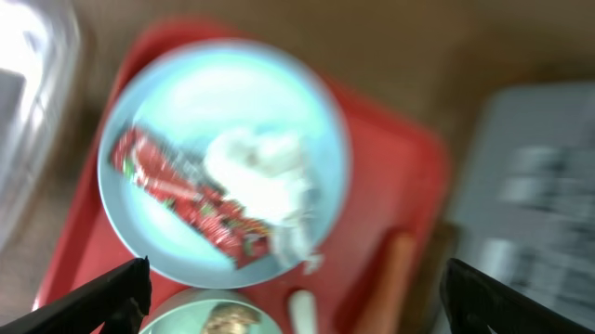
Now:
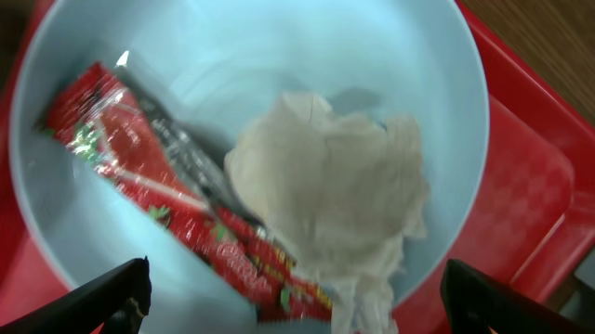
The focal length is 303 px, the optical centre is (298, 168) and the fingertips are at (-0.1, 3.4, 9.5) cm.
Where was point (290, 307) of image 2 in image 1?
[253, 253]
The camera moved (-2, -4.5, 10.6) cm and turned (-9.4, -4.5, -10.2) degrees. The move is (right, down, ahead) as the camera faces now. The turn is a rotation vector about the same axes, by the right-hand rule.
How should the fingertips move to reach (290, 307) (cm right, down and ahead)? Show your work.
Match in image 1: (253, 253)
Lens distortion: small
With the camera's turn undone = (253, 253) rotated by (9.4, 4.5, 10.2) degrees = (269, 194)
Parallax in y = 194 - 307 = -113 px
Pixels from centre = 194 - 168 = 26 px
Depth = (focal length × move down - pixels from centre × move ahead) / parallax = (303 × (-4.5) - 26 × 10.6) / (-113) = (-1363.5 - 275.6) / (-113) = -1639.1 / (-113) = 14.5 cm
Right of the camera = (x - centre x) × depth / focal length = (290 - 298) × 14.5 / 303 = -0.4 cm
Down from the camera = (y - centre y) × depth / focal length = (307 - 168) × 14.5 / 303 = 6.7 cm
From the fingertips = (right, down, depth) - fingertips = (-0.4, 6.7, 14.5) - (-0.1, 3.4, 9.5) = (-0.3, 3.3, 5.0) cm
Would closing now pinch that exact spot? no
